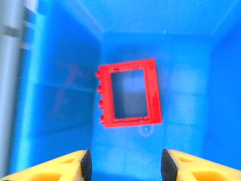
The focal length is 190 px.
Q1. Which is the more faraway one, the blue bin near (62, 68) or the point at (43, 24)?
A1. The blue bin near (62, 68) is the farther one.

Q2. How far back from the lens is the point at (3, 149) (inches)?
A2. That's 4.8 inches.

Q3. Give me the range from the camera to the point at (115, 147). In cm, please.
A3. 22.0 centimeters.

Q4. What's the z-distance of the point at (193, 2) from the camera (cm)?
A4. About 14.8 centimeters from the camera.

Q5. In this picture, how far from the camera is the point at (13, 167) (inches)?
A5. Maybe 4.9 inches.

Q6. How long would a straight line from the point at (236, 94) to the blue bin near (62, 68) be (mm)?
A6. Somewhere around 133 millimeters.

